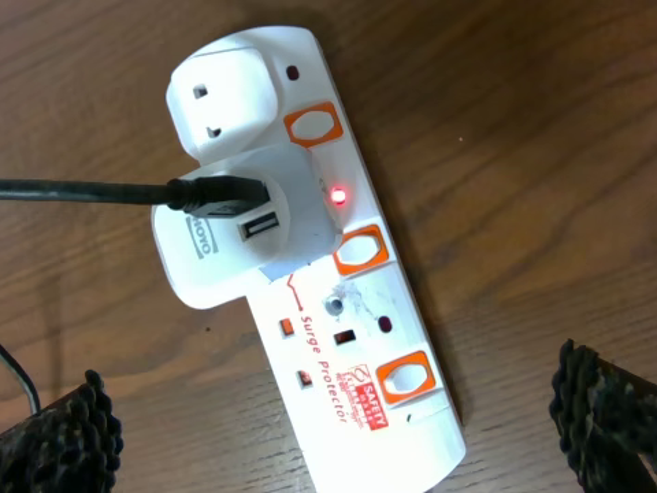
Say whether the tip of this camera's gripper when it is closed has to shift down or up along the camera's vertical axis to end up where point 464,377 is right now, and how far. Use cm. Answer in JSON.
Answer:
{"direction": "down", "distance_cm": 2.3}

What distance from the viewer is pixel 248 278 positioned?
0.155m

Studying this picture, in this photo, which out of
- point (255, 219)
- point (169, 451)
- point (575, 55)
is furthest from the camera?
point (169, 451)

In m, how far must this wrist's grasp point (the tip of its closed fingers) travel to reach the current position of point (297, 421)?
0.102

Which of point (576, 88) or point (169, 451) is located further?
point (169, 451)

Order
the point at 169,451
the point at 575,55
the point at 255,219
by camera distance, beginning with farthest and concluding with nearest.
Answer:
the point at 169,451 > the point at 575,55 > the point at 255,219

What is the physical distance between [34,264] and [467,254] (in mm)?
233

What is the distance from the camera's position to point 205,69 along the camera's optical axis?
0.605 ft

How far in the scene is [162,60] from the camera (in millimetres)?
223

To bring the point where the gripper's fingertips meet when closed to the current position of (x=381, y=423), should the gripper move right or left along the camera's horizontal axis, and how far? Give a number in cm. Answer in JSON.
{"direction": "right", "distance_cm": 2.4}

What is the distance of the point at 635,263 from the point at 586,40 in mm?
93

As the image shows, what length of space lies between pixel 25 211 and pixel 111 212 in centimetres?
5.8

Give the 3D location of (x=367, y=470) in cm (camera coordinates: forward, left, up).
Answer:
(18.1, -1.6, -9.1)

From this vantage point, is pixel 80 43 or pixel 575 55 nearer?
pixel 575 55

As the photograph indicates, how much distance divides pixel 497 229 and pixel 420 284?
0.040 meters

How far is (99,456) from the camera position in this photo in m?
0.090

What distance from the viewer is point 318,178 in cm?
15.6

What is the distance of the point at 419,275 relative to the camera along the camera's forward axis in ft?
0.653

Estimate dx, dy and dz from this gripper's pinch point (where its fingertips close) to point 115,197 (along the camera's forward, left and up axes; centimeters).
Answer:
(1.1, 4.9, 4.6)

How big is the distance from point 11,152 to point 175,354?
15.0 cm

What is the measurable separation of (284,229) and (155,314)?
11.7cm

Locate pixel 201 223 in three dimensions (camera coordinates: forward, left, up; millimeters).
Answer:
(157, 45, 8)

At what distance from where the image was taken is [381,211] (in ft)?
0.616

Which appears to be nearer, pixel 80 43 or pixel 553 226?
pixel 553 226

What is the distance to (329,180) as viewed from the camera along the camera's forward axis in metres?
0.181

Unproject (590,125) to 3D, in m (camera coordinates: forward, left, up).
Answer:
(0.182, -0.107, 0.049)

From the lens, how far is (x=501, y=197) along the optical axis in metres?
0.190
